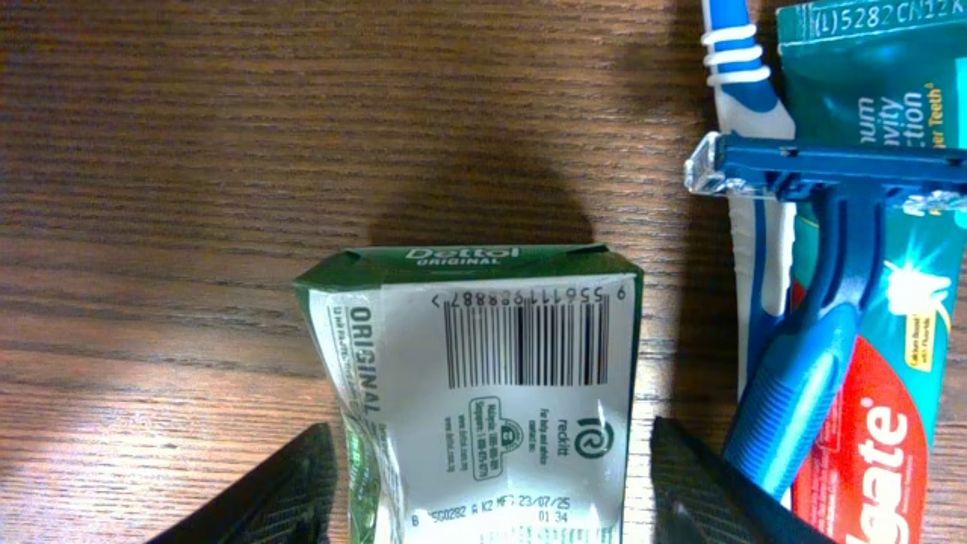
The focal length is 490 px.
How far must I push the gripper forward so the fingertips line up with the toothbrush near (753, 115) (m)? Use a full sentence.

Depth-wise, along the approach, the toothbrush near (753, 115) lies in front of the fingers by 0.013 m.

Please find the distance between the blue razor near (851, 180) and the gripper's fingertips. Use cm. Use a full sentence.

The gap between the jaw tips and the blue razor near (851, 180) is about 7.7 cm.

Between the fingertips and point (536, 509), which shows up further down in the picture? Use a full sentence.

Point (536, 509) is further down in the picture.

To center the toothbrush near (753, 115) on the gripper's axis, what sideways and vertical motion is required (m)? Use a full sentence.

The sideways and vertical offset from the gripper's axis to the toothbrush near (753, 115) is 0.046 m to the right and 0.061 m up.

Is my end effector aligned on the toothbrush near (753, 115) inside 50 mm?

No.

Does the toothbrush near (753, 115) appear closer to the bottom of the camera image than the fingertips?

No.

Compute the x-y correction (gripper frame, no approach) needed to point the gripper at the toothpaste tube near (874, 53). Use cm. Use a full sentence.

To line the gripper up with the toothpaste tube near (874, 53) in its own frame, it should move 6.7 cm to the right and 7.0 cm up.

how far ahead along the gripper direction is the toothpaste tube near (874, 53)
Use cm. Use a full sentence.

The gripper's remaining advance to be level with the toothpaste tube near (874, 53) is 1.8 cm.

